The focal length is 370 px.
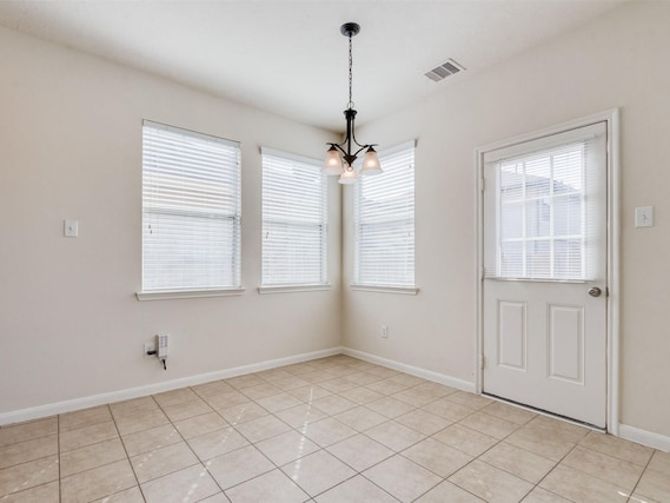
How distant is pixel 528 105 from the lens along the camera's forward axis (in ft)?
9.75

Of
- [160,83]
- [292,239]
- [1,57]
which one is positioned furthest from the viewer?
[292,239]

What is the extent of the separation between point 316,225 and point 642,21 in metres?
3.18

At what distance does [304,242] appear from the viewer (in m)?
4.31

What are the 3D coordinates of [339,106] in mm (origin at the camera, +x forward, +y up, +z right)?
(3899, 1531, 44)

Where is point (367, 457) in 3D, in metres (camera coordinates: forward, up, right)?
(2.19, -1.22, 0.19)

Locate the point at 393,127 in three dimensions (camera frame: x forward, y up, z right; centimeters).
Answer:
(403, 134, 63)

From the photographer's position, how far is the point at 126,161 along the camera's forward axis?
3.06 metres

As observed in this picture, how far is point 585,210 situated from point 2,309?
417cm

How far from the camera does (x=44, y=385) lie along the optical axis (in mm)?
2652

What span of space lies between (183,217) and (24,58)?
1590mm

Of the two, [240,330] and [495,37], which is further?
[240,330]

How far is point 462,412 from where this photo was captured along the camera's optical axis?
2.87m

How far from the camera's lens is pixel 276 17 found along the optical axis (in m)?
2.51

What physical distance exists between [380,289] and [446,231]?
1.02 meters

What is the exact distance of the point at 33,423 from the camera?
2533 mm

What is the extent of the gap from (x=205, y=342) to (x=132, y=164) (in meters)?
1.74

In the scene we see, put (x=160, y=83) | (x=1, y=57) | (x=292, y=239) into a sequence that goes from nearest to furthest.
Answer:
(x=1, y=57)
(x=160, y=83)
(x=292, y=239)

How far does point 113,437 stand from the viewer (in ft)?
7.74

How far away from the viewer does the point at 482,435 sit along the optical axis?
250 cm

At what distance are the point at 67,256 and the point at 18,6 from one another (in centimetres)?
170

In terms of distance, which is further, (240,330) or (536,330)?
(240,330)
